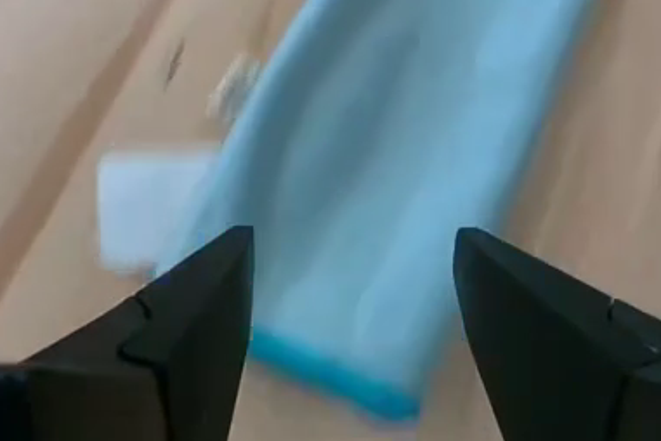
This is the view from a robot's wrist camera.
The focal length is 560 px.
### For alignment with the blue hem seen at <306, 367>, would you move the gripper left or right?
That's left.

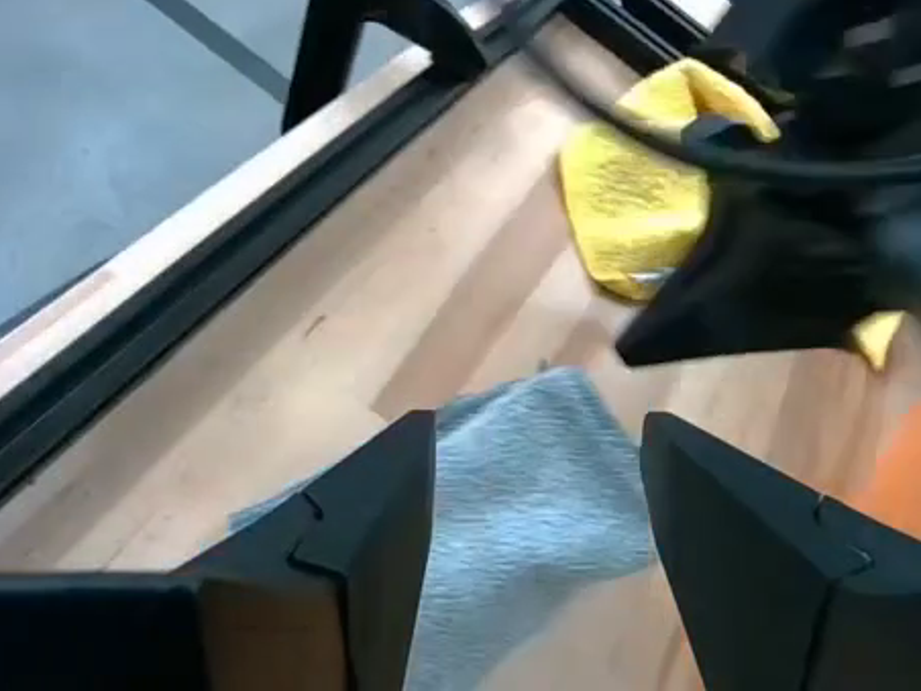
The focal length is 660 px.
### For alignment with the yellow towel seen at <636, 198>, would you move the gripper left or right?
That's right.

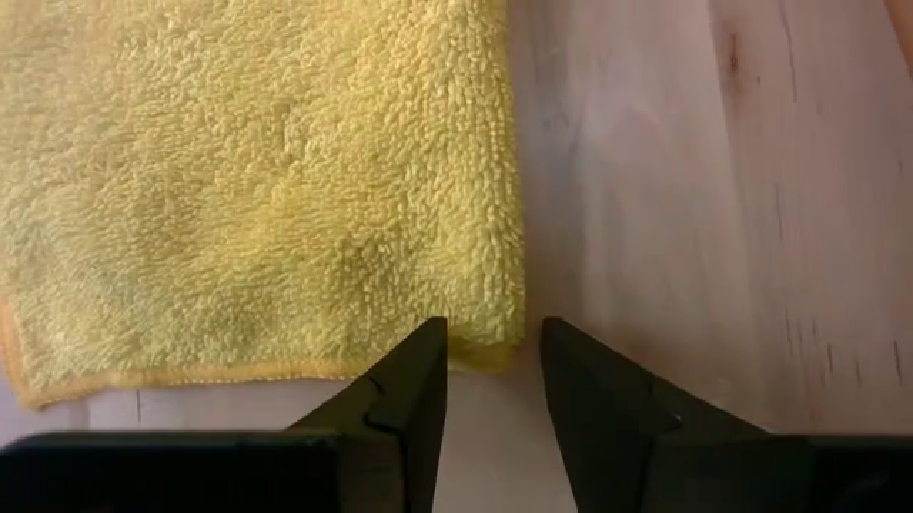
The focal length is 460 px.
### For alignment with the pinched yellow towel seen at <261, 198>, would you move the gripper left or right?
That's left.

